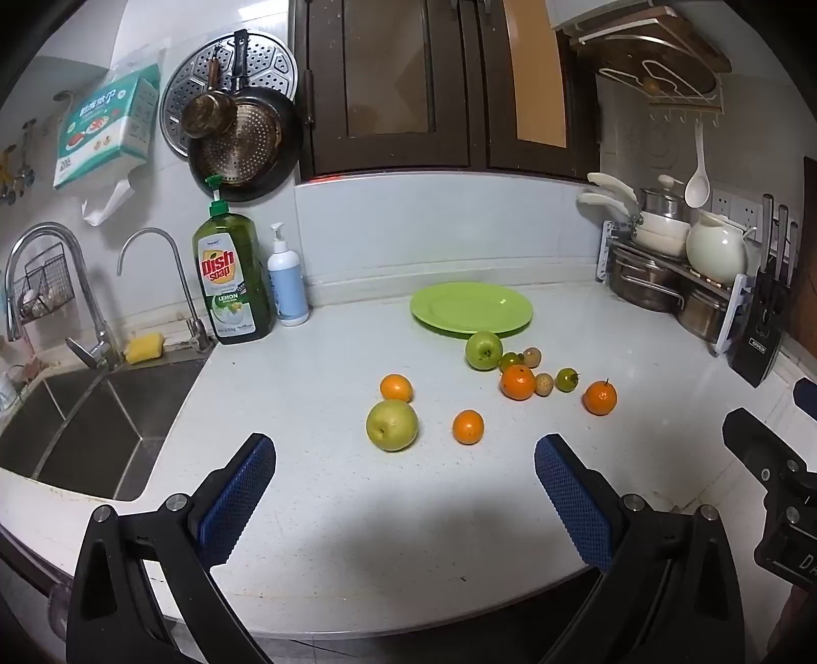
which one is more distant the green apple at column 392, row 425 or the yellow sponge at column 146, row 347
Farther: the yellow sponge
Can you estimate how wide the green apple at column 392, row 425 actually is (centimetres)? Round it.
5 centimetres or so.
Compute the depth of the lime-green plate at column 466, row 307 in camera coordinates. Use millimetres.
575 millimetres from the camera.
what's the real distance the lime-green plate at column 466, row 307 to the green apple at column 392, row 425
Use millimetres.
352 millimetres
